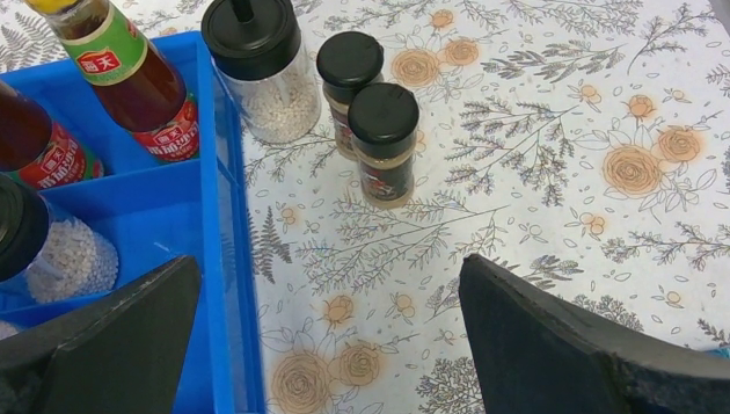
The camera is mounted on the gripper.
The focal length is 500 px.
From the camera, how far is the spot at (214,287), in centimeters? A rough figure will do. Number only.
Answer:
27
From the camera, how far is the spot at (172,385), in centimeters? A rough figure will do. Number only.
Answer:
12
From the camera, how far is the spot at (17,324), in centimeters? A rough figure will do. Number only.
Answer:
31
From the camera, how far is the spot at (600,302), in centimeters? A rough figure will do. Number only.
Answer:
34
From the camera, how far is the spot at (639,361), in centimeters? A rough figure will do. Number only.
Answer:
7
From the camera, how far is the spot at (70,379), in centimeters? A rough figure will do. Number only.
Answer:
7
